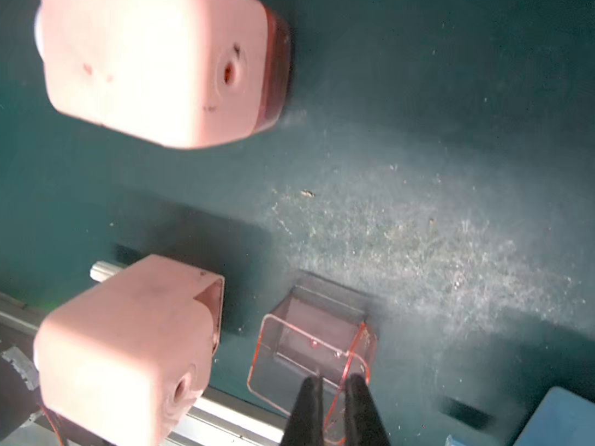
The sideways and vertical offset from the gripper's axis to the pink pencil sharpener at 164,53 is 0.05 m to the left and 0.07 m up.
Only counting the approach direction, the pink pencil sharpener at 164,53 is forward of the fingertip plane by 0.06 m.
